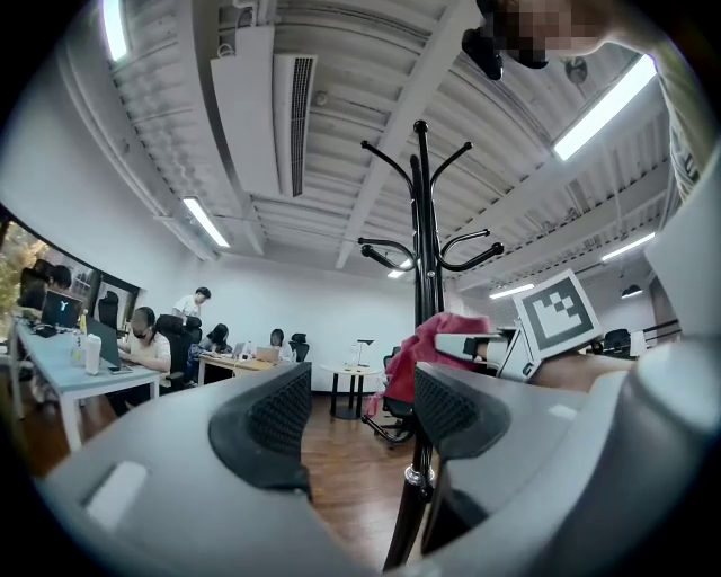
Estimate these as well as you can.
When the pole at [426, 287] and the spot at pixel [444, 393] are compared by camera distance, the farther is the pole at [426, 287].
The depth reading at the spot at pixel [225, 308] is 281 cm.
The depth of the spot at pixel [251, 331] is 283 cm.
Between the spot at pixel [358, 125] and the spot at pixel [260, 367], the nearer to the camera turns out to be the spot at pixel [358, 125].
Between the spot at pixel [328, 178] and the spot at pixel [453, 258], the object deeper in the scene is the spot at pixel [453, 258].
